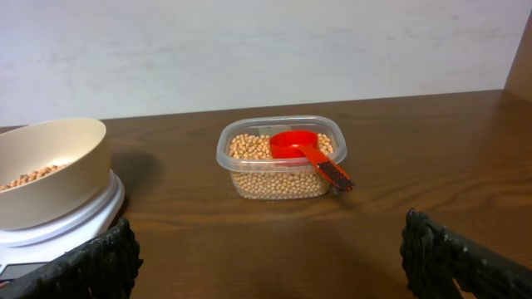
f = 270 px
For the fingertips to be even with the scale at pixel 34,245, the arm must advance 0.142 m.
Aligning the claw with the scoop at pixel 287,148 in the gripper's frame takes 0.027 m right and 0.063 m down.
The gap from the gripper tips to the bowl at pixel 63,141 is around 0.397 m.
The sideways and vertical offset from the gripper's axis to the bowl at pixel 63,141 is 0.281 m left and 0.076 m down.
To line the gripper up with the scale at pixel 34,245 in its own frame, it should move 0.245 m left and 0.141 m down.
